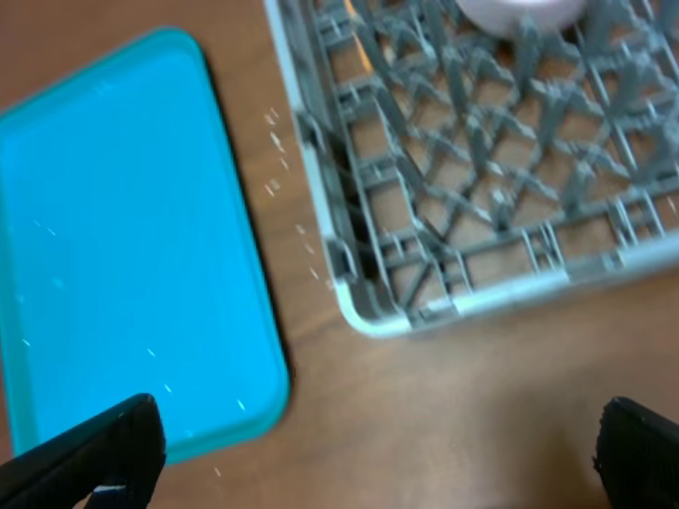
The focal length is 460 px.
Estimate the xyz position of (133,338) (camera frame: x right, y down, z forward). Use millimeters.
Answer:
(-200, 83, 468)

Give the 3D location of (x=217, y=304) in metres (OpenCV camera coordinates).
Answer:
(-0.113, 0.047, 0.440)

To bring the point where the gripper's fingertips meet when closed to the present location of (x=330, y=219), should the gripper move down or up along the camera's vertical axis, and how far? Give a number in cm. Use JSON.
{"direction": "up", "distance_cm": 5.7}

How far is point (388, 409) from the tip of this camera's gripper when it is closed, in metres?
0.30

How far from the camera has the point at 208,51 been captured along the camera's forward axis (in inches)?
19.18

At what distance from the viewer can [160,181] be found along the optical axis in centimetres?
48.1

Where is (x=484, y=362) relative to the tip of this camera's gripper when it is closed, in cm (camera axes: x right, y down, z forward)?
(10.6, 5.1, 25.7)

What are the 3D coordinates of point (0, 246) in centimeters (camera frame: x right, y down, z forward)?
(-37.2, -0.9, 53.7)

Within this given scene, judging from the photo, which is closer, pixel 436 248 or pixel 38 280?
pixel 436 248

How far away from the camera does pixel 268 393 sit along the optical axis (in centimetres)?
41.1

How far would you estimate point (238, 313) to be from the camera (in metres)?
0.43

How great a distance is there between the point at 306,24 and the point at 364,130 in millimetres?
101

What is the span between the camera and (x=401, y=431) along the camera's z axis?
1.210 ft

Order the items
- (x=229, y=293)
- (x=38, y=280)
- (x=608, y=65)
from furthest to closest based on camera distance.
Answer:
(x=38, y=280), (x=229, y=293), (x=608, y=65)

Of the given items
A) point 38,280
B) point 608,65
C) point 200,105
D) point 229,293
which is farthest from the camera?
point 38,280

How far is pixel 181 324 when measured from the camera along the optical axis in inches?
17.75

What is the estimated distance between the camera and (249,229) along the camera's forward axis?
428 millimetres

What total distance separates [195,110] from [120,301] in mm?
207

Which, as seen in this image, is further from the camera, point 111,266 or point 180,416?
point 111,266

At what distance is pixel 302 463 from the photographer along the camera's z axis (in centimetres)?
39.5

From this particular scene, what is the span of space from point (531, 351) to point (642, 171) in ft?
0.51

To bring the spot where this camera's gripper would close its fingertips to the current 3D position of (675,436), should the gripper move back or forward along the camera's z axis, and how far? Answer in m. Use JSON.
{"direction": "back", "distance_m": 0.026}

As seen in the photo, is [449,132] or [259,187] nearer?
[449,132]

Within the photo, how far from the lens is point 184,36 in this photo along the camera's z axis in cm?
47.5

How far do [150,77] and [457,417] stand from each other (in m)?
0.46

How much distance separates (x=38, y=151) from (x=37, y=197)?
53mm

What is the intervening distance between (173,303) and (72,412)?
0.513 ft
